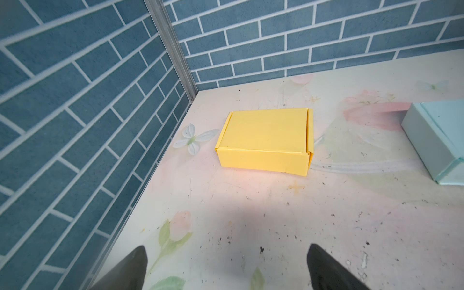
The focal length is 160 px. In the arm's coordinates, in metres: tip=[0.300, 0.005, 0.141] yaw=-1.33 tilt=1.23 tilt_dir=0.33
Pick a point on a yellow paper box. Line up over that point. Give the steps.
Yellow paper box: pixel (266, 139)
Where the gripper would land: (251, 287)
Offset right in the image ≈ 0.050 m
Offset up in the image ≈ 0.176 m
Image right, in the arm's axes = (cos(yaw), sin(yaw)) = (cos(-1.33), sin(-1.33)) = (0.238, -0.971)
Image up, in the arm's axes = (-sin(yaw), cos(yaw)) = (0.971, 0.238)
Move = offset right · image right + offset up · image up = 0.050 · (0.238, -0.971) + 0.176 · (0.971, 0.238) = (0.183, -0.007) m
New position = tip + move = (0.300, 0.005) + (0.183, -0.007) = (0.483, -0.002) m
Distance to move = √(0.183² + (-0.007)²) = 0.183 m
Lined up before the move (within 0.02 m)? 0.183 ≥ 0.02, so no
